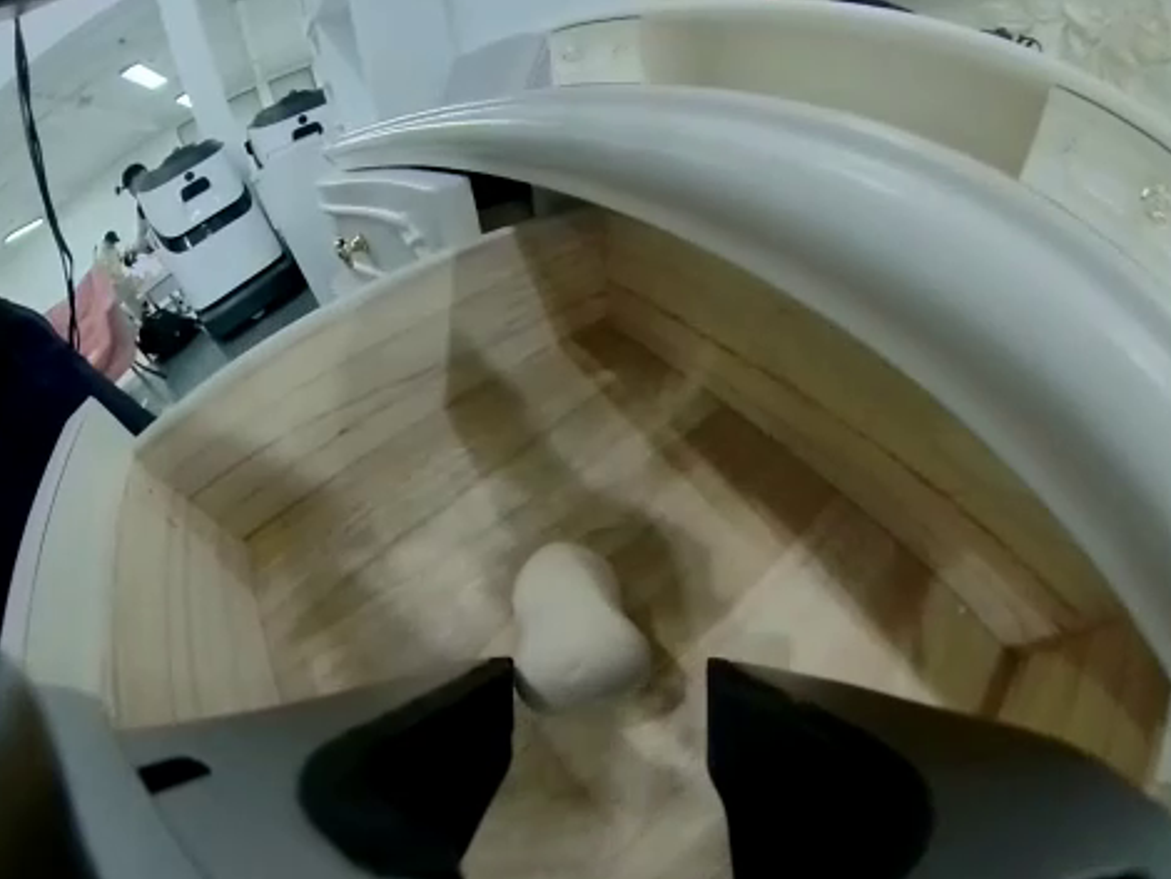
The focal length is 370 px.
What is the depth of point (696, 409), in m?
0.19
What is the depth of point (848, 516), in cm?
15.3
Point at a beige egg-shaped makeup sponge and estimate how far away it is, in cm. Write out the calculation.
Pixel: (576, 626)
Endpoints: (553, 545), (594, 701)
Apparent span = √((594 - 553)² + (701 - 545)²) = 161 px
Real span ≈ 4.8 cm
Distance from the camera = focal length · real span / apparent span = 370 · 4.8 / 161 = 11.0 cm
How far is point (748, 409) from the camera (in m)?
0.18
